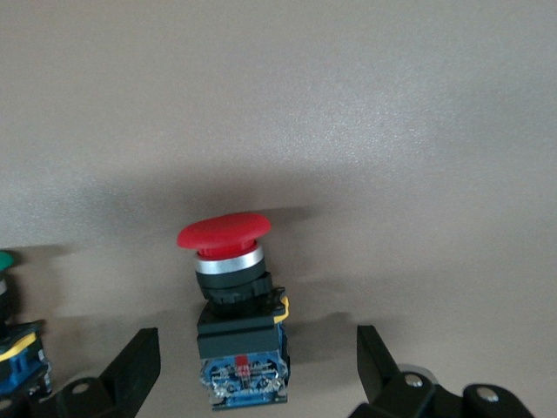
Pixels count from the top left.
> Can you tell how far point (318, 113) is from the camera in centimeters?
15.4 cm
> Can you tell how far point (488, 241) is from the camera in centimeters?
16.1 cm
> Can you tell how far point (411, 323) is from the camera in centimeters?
16.6 cm
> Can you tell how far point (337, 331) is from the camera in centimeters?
16.7 cm
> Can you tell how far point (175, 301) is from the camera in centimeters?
16.6 cm
